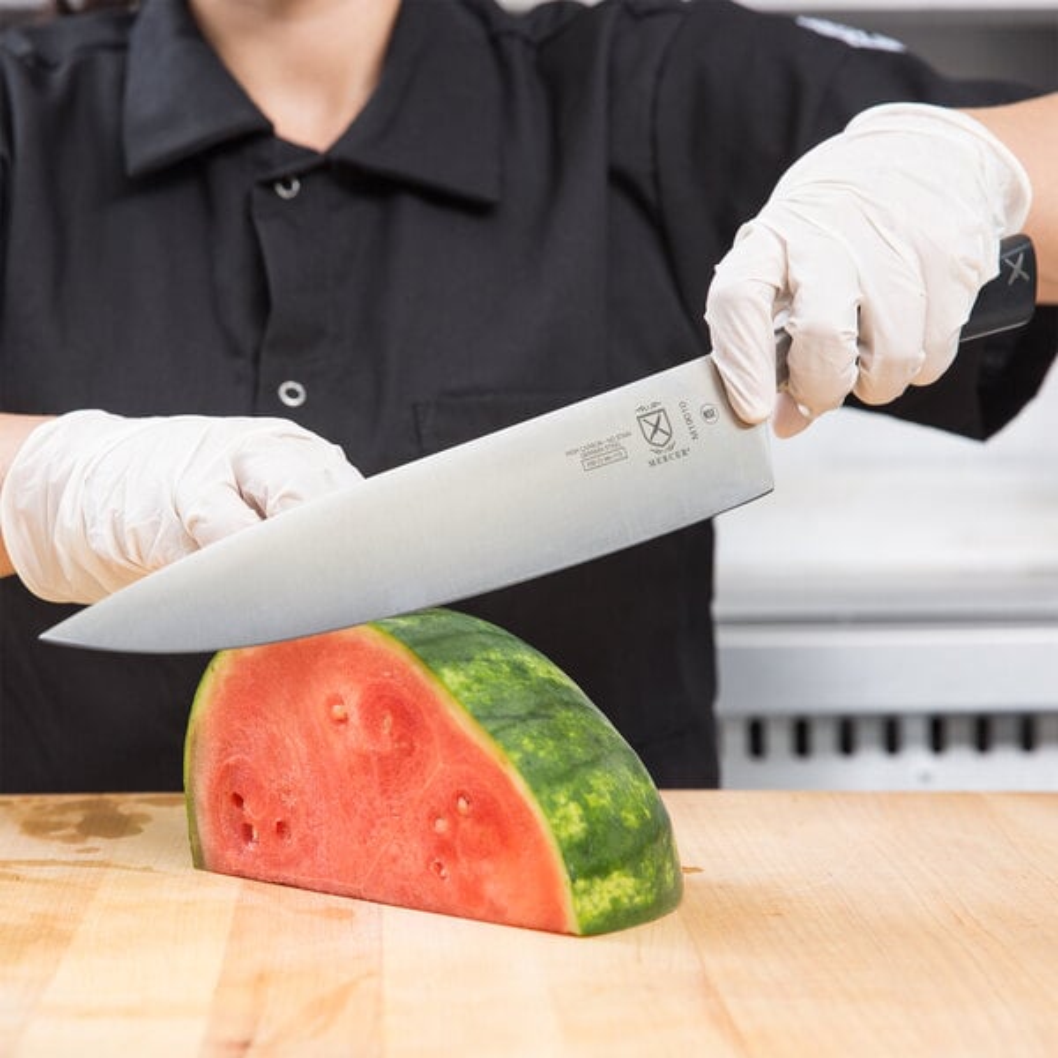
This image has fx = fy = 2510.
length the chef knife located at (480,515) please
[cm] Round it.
34

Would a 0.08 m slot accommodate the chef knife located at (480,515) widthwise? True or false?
True.

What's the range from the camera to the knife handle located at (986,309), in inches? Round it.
35

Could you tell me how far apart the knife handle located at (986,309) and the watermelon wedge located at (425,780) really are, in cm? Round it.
26

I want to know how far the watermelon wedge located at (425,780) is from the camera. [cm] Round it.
82

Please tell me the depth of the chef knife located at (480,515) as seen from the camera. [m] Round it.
0.82

